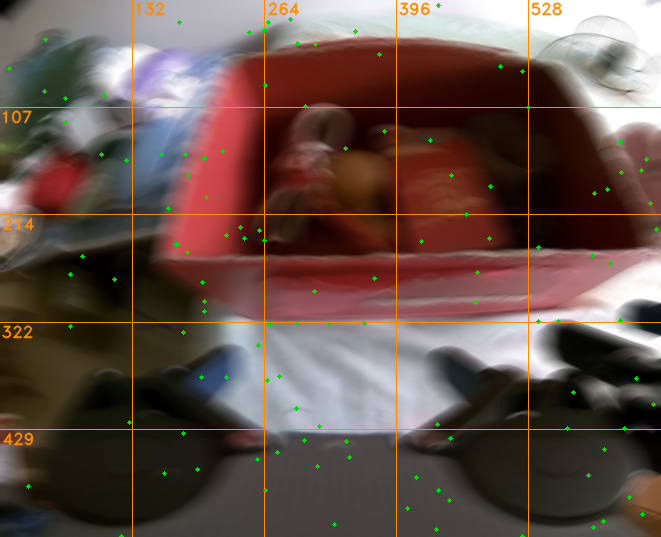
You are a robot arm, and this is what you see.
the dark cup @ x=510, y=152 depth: 0.264 m
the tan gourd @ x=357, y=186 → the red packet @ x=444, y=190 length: 0.072 m
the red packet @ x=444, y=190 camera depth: 0.237 m
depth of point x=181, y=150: 0.369 m
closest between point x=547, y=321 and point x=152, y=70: point x=547, y=321
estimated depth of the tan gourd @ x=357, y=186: 0.242 m
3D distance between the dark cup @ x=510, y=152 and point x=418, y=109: 0.105 m
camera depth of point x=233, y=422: 0.066 m
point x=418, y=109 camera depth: 0.260 m
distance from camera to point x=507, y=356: 0.230 m
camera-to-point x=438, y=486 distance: 0.044 m
